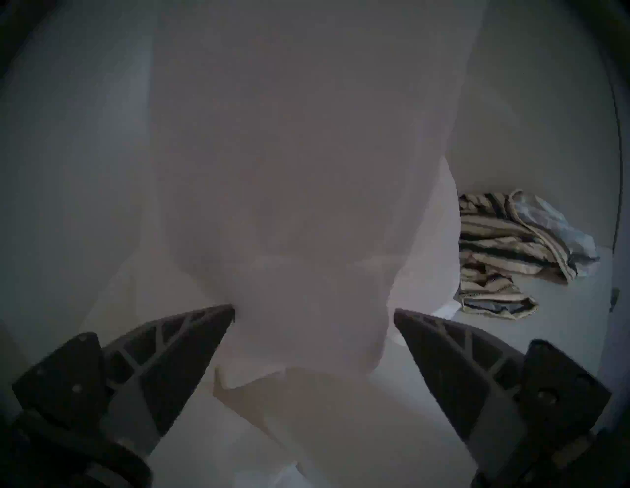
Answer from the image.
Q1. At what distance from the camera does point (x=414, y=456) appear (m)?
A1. 0.187 meters

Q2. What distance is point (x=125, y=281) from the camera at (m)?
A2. 0.355 meters

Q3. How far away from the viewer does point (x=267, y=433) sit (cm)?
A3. 24.7 centimeters

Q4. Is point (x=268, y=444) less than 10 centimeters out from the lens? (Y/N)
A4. N

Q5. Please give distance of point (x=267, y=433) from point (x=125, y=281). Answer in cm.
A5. 31.6 centimeters

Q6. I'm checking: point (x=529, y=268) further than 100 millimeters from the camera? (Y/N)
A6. Y

